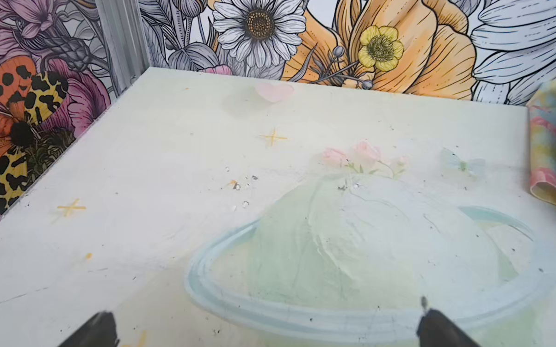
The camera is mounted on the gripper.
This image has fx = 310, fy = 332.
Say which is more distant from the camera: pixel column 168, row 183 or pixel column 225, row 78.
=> pixel column 225, row 78
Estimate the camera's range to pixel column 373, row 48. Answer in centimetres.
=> 41.9
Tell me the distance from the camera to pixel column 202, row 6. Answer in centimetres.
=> 41.3
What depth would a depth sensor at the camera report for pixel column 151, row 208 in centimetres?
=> 26.2
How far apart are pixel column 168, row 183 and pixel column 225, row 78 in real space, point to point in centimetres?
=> 19.7
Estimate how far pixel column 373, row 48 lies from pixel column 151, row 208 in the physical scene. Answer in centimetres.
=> 34.1
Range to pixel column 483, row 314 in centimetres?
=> 21.5
